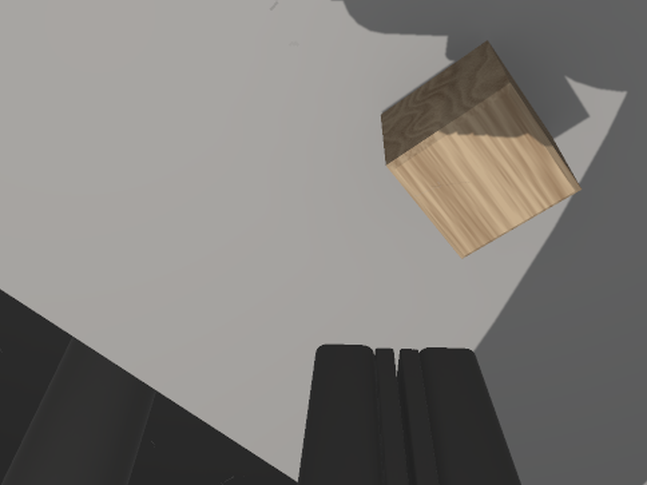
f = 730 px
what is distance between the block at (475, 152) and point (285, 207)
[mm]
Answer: 58
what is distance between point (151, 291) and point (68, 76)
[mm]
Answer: 63
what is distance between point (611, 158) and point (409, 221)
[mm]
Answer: 51
